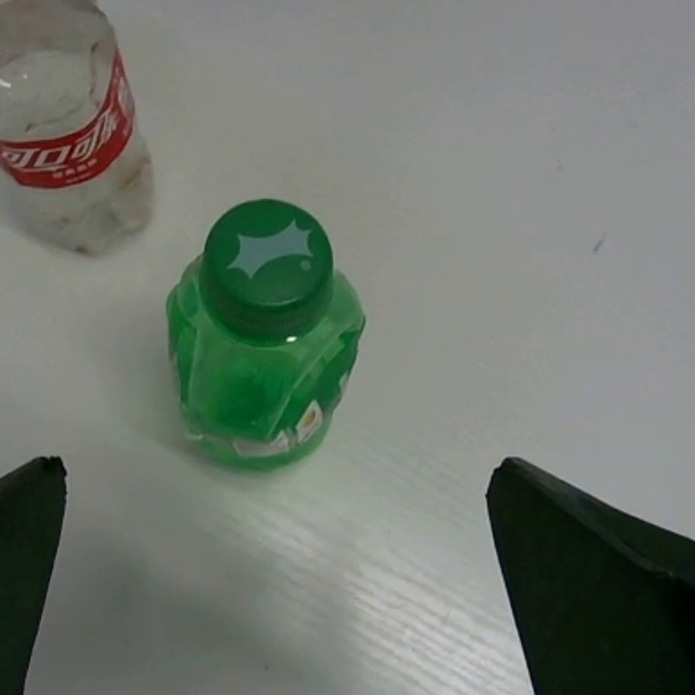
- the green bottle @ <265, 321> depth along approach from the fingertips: 3 centimetres
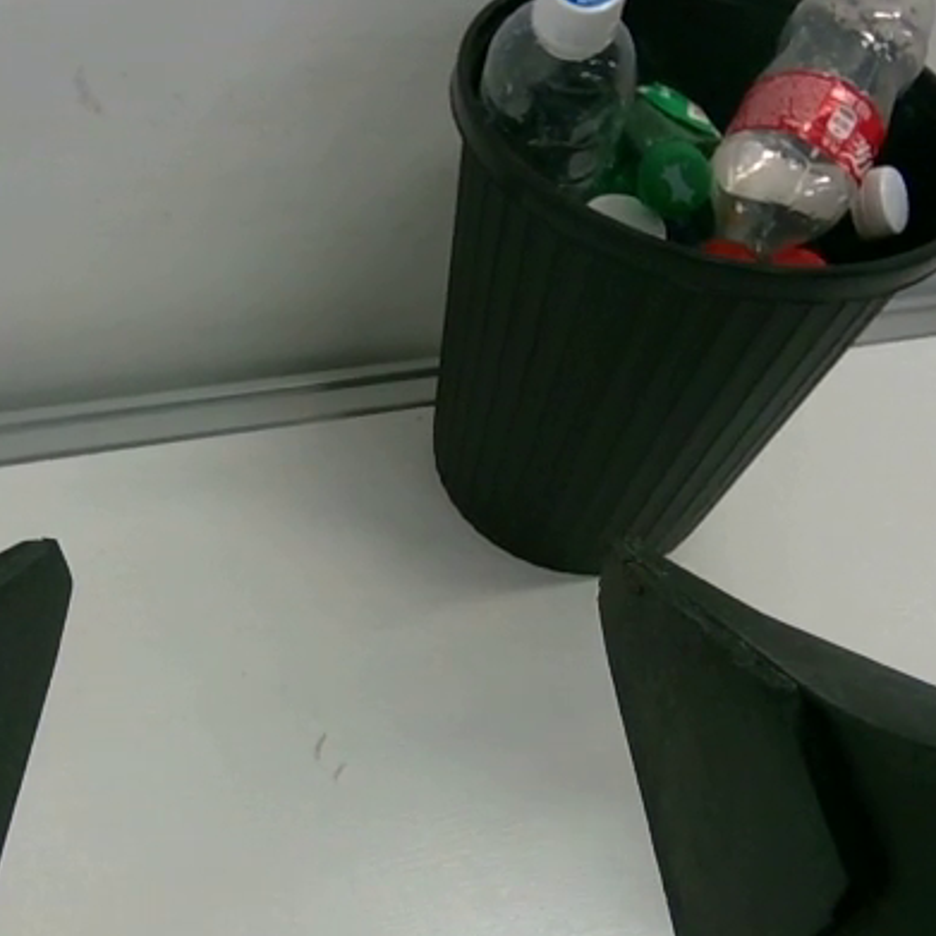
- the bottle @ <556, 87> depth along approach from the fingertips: 26 centimetres
